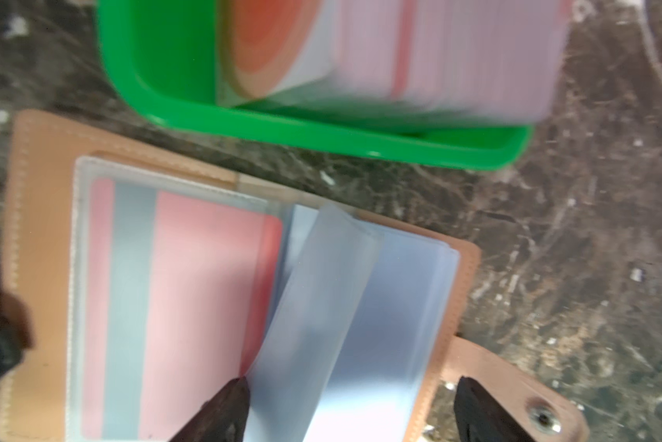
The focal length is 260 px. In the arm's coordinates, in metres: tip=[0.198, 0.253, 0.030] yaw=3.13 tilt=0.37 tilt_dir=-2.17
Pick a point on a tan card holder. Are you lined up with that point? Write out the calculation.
Tan card holder: at (50, 140)
Spot straight below the gripper: (343, 365)
Offset right in the picture ≈ -0.090 m
Offset up in the picture ≈ 0.080 m
Picture right, in the arm's axes = (cos(yaw), sin(yaw)) = (cos(3.13), sin(3.13)) = (-1.000, 0.012)
Picture up, in the arm's axes = (-sin(yaw), cos(yaw)) = (-0.012, -1.000)
Move = offset right × picture right + offset up × picture up = -0.090 × (-1.000, 0.012) + 0.080 × (-0.012, -1.000) = (0.089, -0.081) m
Target = tip + move = (0.198, 0.253) + (0.089, -0.081) = (0.287, 0.172) m
Distance to move = √(0.089² + (-0.081)²) = 0.120 m
Lined up (within 0.02 m)? 0.120 ≥ 0.02, so no
